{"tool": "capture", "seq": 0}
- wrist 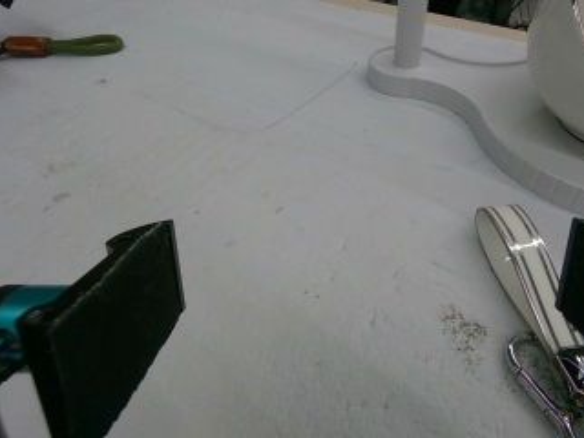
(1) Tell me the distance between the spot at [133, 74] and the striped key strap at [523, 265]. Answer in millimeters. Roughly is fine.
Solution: I get 326 mm.
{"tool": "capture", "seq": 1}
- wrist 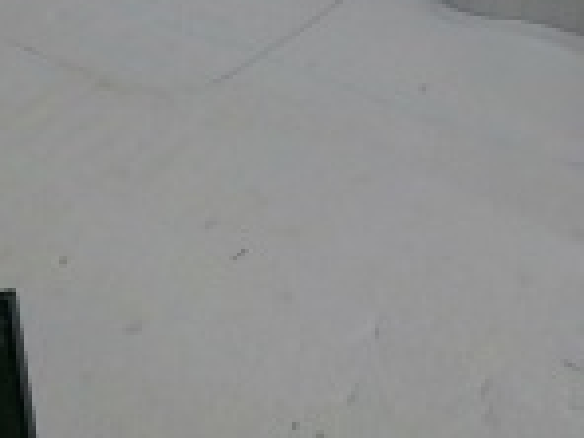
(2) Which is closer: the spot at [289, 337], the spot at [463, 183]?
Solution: The spot at [289, 337] is the nearer one.
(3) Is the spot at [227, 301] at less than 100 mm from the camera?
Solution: No
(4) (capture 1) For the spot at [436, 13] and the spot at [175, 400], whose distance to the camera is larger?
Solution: The spot at [436, 13] sits farther back.
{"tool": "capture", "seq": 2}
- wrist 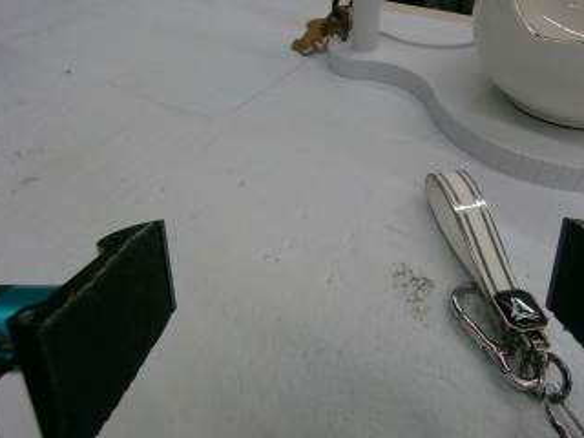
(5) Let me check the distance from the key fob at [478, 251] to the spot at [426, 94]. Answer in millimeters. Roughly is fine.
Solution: Roughly 141 mm.
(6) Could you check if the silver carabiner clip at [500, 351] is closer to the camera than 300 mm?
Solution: Yes
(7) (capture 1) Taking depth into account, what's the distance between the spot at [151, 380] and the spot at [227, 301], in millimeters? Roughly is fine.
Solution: ~27 mm
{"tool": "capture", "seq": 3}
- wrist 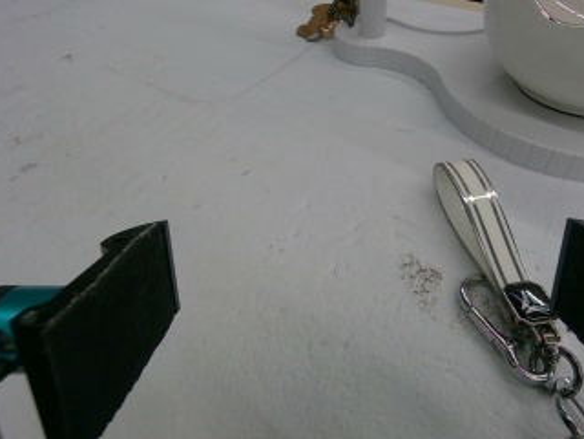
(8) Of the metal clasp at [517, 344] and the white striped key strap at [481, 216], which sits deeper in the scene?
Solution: I think the white striped key strap.
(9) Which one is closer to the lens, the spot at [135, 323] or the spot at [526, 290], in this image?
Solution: I'd say the spot at [135, 323].
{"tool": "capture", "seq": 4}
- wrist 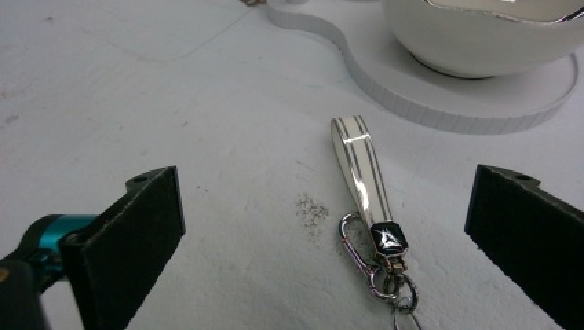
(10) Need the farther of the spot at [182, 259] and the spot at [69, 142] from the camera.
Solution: I'd go with the spot at [69, 142].
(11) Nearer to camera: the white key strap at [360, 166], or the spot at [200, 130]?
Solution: The nearer one is the white key strap at [360, 166].
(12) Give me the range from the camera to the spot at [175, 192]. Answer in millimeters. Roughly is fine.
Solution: Somewhere near 88 mm.
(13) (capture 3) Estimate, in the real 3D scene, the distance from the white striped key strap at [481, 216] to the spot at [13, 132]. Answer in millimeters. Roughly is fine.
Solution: About 280 mm, straight-line.
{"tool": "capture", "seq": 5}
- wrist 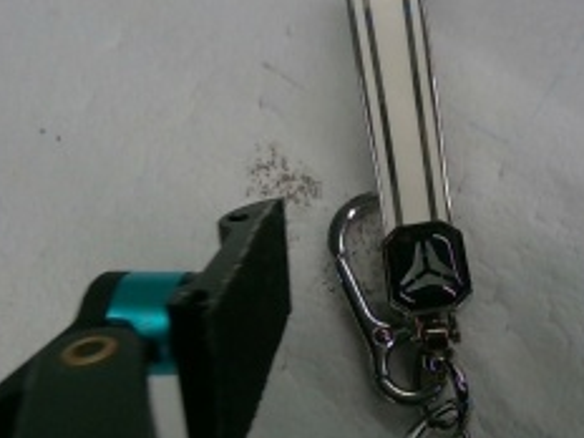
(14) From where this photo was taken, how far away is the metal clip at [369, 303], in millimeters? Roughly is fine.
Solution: Looks like 114 mm.
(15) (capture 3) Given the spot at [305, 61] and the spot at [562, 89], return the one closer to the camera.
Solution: The spot at [562, 89] is closer.
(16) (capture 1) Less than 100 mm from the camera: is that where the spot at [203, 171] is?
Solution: No
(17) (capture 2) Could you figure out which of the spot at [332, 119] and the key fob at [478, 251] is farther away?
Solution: It's the spot at [332, 119].
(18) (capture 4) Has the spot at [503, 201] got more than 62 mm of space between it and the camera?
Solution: Yes
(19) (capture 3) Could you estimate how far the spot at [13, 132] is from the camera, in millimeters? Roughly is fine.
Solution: Roughly 262 mm.
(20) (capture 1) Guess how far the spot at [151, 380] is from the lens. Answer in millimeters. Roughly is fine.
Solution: Depth: 187 mm.
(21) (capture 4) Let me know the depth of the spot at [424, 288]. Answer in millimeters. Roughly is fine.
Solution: Looks like 139 mm.
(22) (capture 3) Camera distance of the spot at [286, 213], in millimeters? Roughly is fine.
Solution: The camera is 195 mm from the spot at [286, 213].
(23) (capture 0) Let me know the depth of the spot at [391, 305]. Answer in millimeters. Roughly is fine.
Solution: Depth: 165 mm.
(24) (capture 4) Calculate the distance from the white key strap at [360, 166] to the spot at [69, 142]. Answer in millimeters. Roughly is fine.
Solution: Somewhere around 188 mm.
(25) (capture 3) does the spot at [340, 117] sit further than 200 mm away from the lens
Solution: Yes
